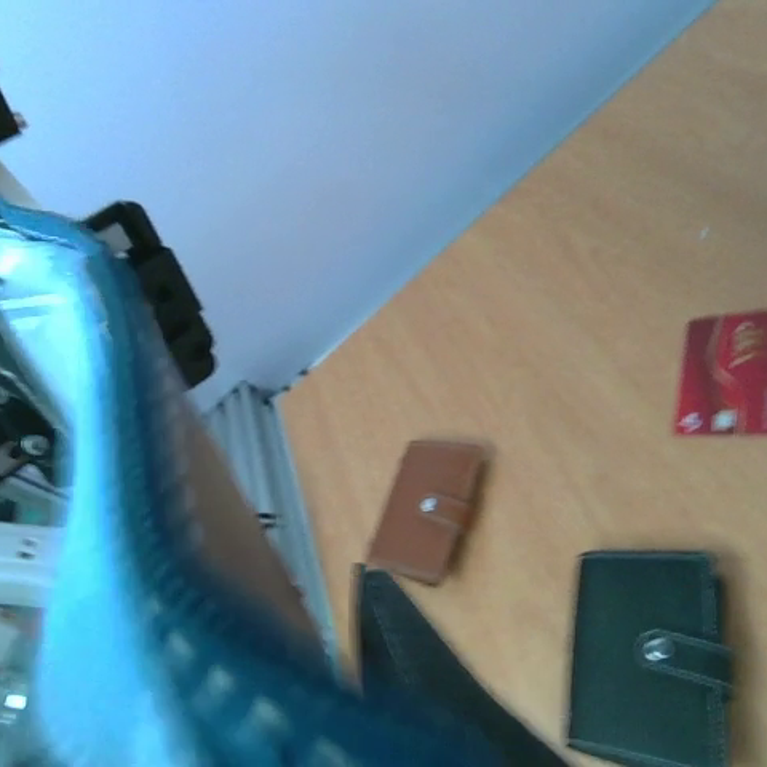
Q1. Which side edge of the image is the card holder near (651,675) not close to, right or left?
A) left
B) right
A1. A

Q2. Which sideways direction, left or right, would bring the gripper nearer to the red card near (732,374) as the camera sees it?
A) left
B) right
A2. B

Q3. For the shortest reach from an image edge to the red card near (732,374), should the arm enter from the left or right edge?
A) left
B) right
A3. B

